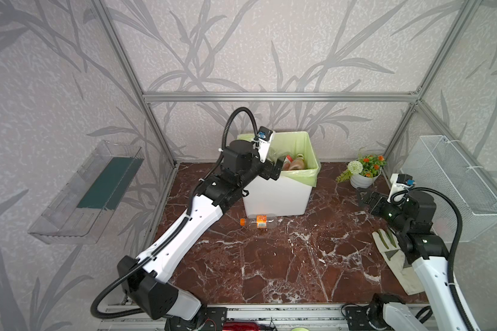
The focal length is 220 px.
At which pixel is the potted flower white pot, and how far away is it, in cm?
(356, 171), 100.2 cm
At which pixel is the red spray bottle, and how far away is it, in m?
(231, 329), 0.689 m
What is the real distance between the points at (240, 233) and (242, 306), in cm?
27.9
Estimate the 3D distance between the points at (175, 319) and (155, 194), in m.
0.607
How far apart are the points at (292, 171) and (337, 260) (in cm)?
41.8
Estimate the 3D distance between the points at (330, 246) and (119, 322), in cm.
81.3
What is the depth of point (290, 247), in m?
0.921
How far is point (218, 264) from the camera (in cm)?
87.6
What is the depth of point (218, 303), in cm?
78.8
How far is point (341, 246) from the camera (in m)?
0.925
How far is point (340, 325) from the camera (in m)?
0.741
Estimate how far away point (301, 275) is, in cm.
85.2
